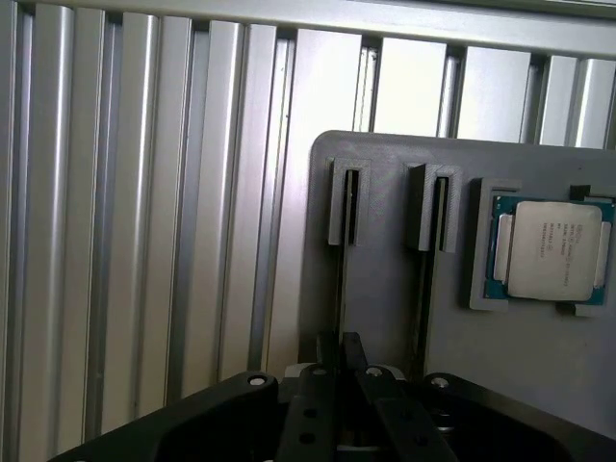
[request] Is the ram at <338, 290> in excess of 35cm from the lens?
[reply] No.
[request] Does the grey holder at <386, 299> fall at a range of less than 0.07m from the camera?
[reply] No.
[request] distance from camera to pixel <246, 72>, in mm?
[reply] 176mm.
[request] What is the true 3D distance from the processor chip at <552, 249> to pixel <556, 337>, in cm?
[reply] 5cm.
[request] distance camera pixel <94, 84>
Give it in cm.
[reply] 18cm.
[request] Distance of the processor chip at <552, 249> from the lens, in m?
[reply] 0.16m.
